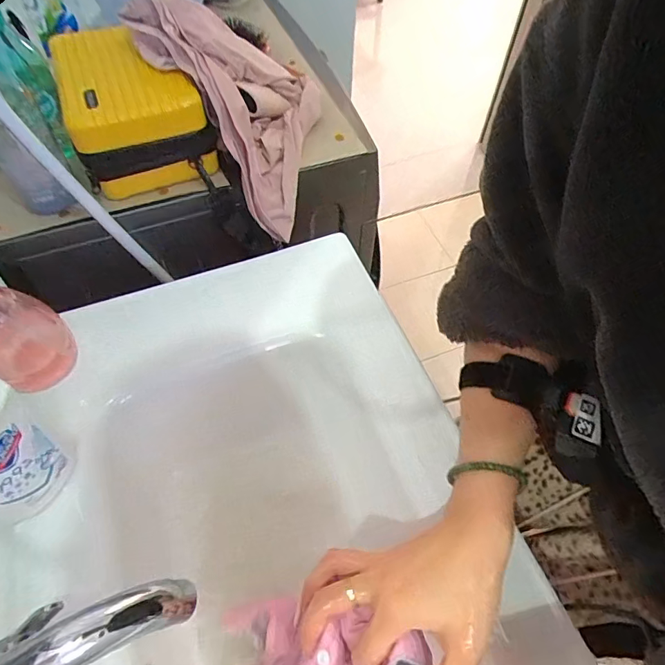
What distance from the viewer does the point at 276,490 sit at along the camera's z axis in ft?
1.819

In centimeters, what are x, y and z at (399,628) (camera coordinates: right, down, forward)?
(4.4, 19.5, 30.8)

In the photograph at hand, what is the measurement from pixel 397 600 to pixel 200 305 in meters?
0.393

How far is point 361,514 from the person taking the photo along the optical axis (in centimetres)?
54.9

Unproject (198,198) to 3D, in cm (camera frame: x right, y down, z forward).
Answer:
(-16.9, -17.0, 59.1)

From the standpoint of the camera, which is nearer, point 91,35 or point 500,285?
point 500,285

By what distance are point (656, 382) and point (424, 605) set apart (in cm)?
20.0

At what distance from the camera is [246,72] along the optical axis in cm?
62.3

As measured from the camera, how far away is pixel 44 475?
0.422 metres

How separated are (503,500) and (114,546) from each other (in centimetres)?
38.4

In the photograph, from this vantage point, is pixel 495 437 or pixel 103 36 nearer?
pixel 495 437

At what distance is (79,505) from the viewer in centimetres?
46.5

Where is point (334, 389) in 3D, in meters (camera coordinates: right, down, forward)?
(0.002, 0.070, 0.573)

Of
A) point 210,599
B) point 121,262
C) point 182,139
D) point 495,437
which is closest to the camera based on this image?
point 495,437

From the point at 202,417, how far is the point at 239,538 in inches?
5.60

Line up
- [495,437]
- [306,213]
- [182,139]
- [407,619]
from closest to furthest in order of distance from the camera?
1. [407,619]
2. [495,437]
3. [182,139]
4. [306,213]

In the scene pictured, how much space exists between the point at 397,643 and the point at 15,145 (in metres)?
0.586

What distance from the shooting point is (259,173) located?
599 millimetres

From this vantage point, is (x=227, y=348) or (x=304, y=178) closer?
(x=227, y=348)

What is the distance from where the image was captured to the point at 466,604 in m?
0.305

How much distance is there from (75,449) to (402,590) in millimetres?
352

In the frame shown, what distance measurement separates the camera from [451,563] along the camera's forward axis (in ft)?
1.043

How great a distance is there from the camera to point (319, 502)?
1.817 feet
